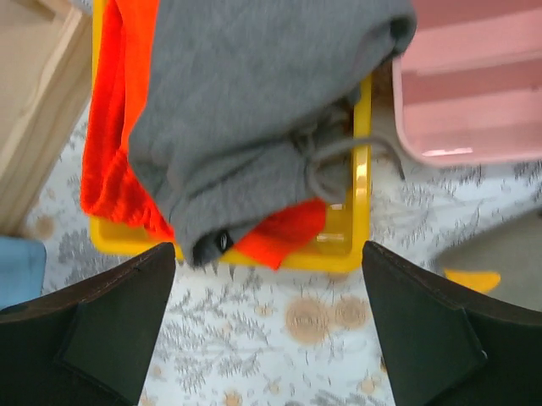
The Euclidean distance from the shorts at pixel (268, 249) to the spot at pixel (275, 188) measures 5.0 cm.
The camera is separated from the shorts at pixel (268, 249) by 24.4 cm.
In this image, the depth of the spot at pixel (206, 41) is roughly 19.4 cm.
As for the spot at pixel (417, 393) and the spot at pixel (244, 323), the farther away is the spot at pixel (244, 323).
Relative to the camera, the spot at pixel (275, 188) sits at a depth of 21.9 cm.
